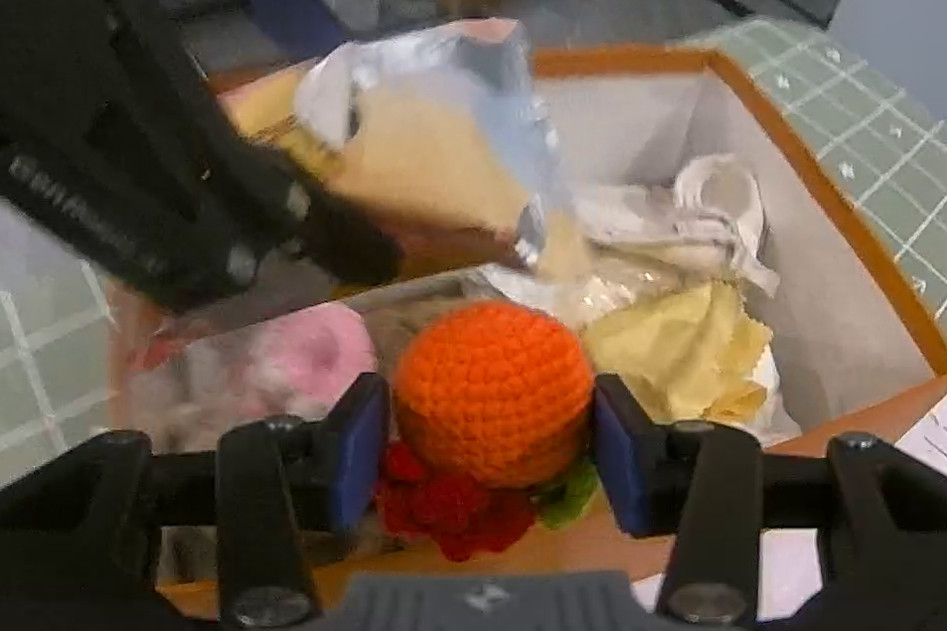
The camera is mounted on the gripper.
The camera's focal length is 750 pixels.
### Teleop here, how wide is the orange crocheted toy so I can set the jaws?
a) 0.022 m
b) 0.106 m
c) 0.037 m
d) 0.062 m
c) 0.037 m

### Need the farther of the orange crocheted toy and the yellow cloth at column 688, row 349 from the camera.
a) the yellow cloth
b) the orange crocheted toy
a) the yellow cloth

